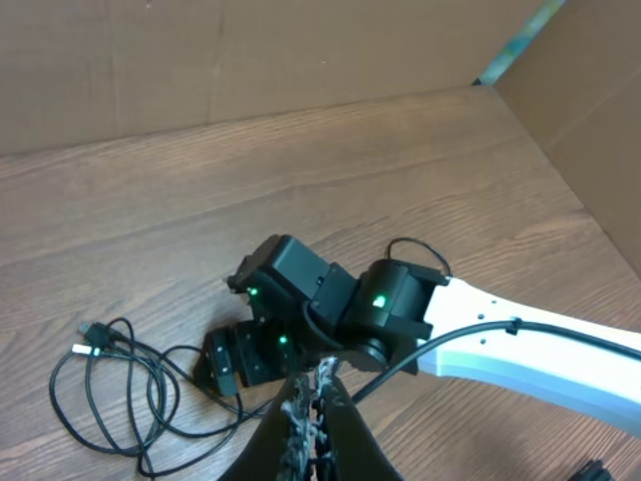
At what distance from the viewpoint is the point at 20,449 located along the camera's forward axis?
0.456 metres

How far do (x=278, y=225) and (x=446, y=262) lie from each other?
0.307m

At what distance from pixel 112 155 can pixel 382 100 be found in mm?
547

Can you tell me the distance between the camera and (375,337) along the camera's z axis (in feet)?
1.083

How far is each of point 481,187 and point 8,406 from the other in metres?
0.848

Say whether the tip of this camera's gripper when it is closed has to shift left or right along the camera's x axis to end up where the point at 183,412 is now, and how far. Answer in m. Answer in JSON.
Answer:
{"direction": "left", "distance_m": 0.165}

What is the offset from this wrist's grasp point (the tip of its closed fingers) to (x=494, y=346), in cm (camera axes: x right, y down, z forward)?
(12.3, 4.0, 20.7)

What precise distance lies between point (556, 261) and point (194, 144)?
0.723 metres

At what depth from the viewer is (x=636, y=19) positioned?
813 mm

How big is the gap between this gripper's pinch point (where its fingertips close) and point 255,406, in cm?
49.9

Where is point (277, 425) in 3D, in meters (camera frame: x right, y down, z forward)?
(-0.007, 0.029, 0.068)

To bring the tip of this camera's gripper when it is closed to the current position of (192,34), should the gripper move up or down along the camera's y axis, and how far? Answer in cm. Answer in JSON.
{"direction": "up", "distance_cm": 31.0}

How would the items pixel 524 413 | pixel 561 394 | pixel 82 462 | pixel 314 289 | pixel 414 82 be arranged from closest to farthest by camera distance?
pixel 561 394, pixel 314 289, pixel 82 462, pixel 524 413, pixel 414 82

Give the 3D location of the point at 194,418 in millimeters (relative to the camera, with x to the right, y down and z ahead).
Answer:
(-153, 216, 523)

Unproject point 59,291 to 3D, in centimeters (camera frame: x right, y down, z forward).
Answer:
(-32.9, 6.5, 54.2)

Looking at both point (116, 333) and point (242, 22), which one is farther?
point (242, 22)

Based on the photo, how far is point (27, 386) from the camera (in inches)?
19.07

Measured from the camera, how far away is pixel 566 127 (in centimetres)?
97.2

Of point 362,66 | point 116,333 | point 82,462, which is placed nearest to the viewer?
point 82,462

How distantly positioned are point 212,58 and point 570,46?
0.765 meters

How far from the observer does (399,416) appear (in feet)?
1.998

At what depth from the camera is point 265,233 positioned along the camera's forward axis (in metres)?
0.680

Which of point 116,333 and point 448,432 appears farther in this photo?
point 448,432

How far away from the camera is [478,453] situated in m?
0.620

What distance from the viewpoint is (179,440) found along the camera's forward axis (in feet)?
1.666

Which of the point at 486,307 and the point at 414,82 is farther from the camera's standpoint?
the point at 414,82

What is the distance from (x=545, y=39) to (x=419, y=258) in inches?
24.32
